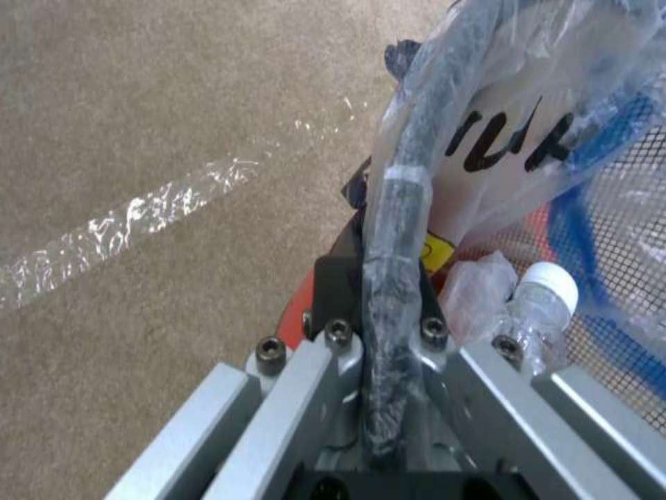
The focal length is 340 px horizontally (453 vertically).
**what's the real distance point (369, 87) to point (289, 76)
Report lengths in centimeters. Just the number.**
15.4

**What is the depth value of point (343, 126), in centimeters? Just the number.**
59.4

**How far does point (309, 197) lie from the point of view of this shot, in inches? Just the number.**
20.6

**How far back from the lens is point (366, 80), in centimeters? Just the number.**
65.2

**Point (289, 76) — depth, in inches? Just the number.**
23.6

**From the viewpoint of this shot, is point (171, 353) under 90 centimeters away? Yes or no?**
Yes

